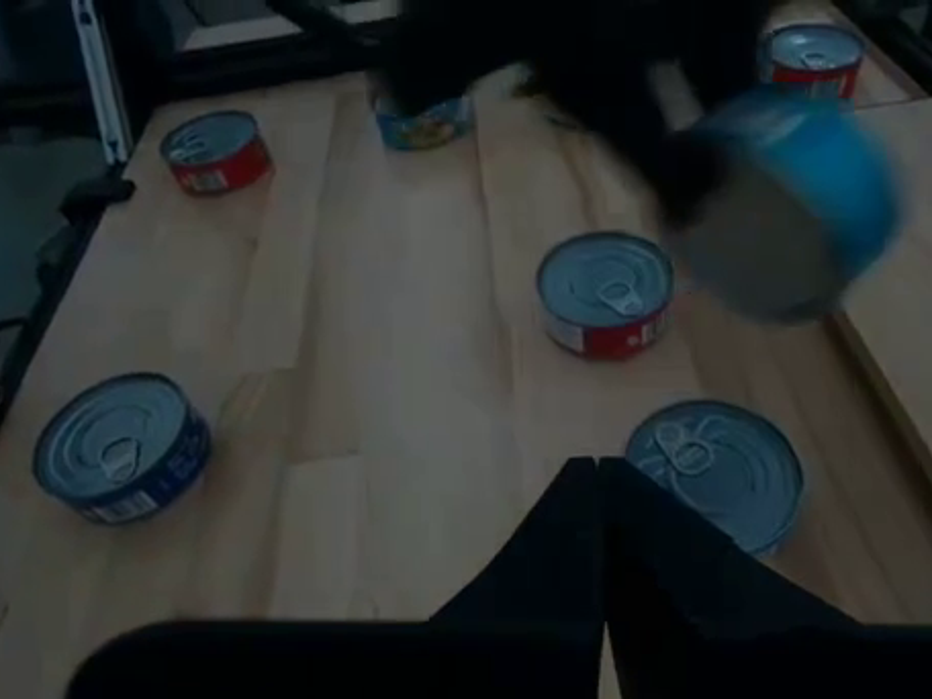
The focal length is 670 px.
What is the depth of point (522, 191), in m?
0.534
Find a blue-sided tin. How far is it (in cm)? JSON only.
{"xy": [121, 452], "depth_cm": 36.5}
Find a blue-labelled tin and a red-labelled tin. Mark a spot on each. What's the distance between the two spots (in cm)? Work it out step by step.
Blue-labelled tin: at (794, 227), depth: about 21.1 cm
Red-labelled tin: at (211, 150), depth: about 56.3 cm
Gap in the image plane: about 38.5 cm
Depth gap = 56.3 - 21.1 = 35.2 cm
Distance = sqrt(gap in the image plane^2 + depth gap^2) = sqrt(38.5^2 + 35.2^2) = 52.2 cm
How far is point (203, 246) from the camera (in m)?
0.531
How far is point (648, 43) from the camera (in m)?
0.202
